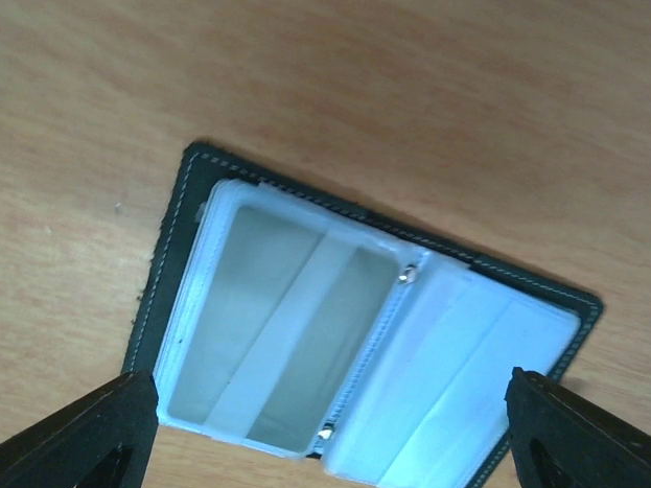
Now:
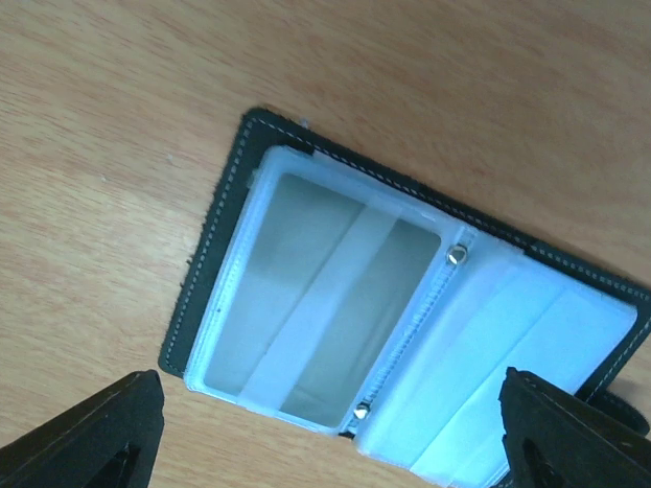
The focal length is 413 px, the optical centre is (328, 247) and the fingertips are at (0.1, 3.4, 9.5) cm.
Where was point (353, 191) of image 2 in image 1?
[312, 223]
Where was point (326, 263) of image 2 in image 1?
[289, 291]
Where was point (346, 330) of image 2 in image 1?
[310, 355]
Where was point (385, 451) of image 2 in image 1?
[351, 470]
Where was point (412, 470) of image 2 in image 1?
[379, 486]
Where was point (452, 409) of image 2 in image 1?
[414, 423]
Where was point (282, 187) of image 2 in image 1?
[240, 220]
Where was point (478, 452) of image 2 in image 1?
[441, 463]
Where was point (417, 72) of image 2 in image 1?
[359, 112]
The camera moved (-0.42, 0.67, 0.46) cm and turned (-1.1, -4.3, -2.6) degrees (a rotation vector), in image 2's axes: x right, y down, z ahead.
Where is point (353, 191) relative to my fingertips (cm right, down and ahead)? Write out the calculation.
Same point in image 1: (312, 223)
Lens distortion: small
With the camera's turn undone = (312, 223) rotated by (1.1, 4.3, 2.6) degrees = (344, 215)
Parallax in y = 215 − 191 = 24 px
Pixels from centre = 215 − 247 = -32 px
Depth = (focal length × move down − pixels from centre × move ahead) / parallax = (413 × 0.67 − (-32) × 0.46) / 24 = (276.71 − (-14.72)) / 24 = 291.43 / 24 = 12.1 cm
Right of the camera = (x − centre x) × depth / focal length = (353 − 328) × 12.1 / 413 = 0.7 cm
Down from the camera = (y − centre y) × depth / focal length = (191 − 247) × 12.1 / 413 = -1.6 cm
From the fingertips = (right, down, depth) − fingertips = (0.7, -1.6, 12.1) − (0.1, 3.4, 9.5) = (0.6, -5.0, 2.6) cm
Between the fingers? no
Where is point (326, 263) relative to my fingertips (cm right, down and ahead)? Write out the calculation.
Same point in image 1: (289, 291)
Lens distortion: small
With the camera's turn undone = (289, 291) rotated by (1.1, 4.3, 2.6) degrees = (318, 282)
Parallax in y = 282 − 263 = 19 px
Pixels from centre = 282 − 247 = 35 px
Depth = (focal length × move down − pixels from centre × move ahead) / parallax = (413 × 0.67 − 35 × 0.46) / 19 = (276.71 − 16.1) / 19 = 260.61 / 19 = 13.7 cm
Right of the camera = (x − centre x) × depth / focal length = (326 − 328) × 13.7 / 413 = -0.1 cm
Down from the camera = (y − centre y) × depth / focal length = (263 − 247) × 13.7 / 413 = 0.5 cm
From the fingertips = (right, down, depth) − fingertips = (-0.1, 0.5, 13.7) − (0.1, 3.4, 9.5) = (-0.2, -2.9, 4.2) cm
Between the fingers? no
